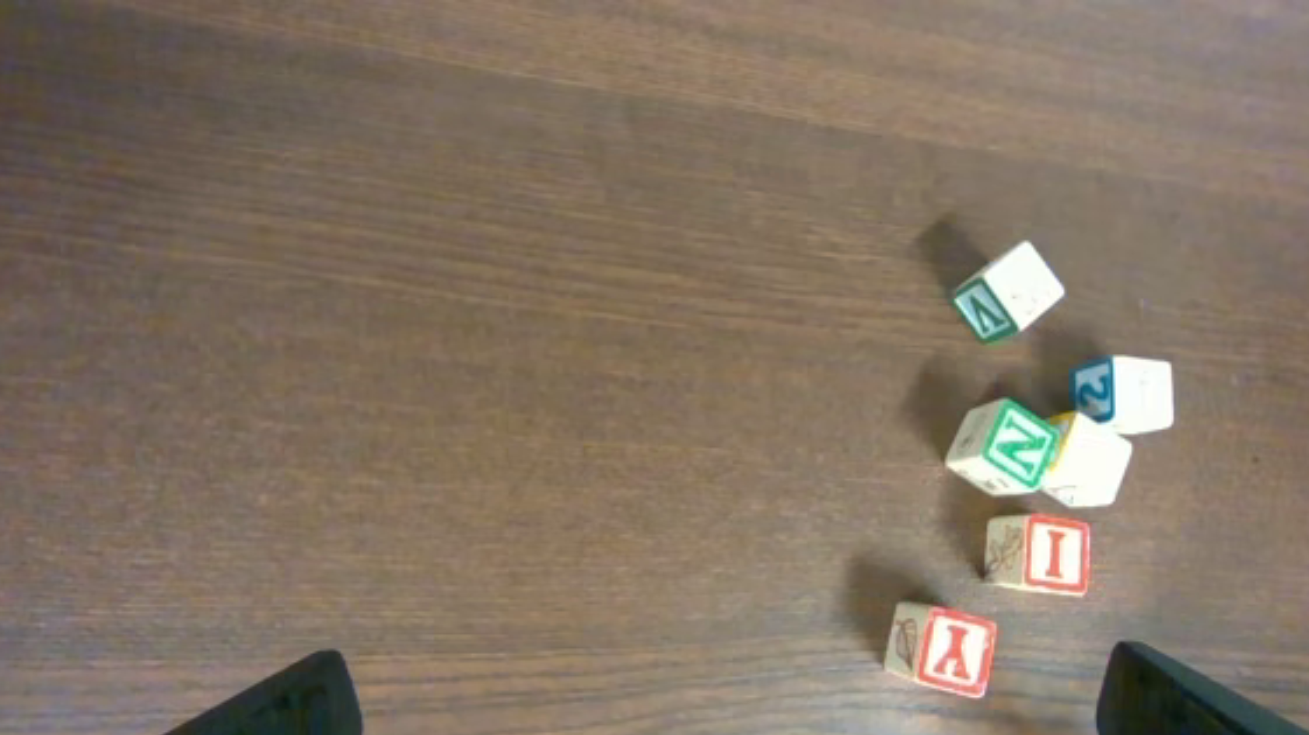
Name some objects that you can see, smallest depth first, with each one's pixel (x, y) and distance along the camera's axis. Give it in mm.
wooden letter block: [934, 647]; 298 mm
wooden letter block: [1027, 551]; 314 mm
wooden letter block: [999, 446]; 318 mm
wooden letter block: [1090, 463]; 327 mm
wooden letter block: [1013, 290]; 333 mm
wooden letter block: [1128, 395]; 337 mm

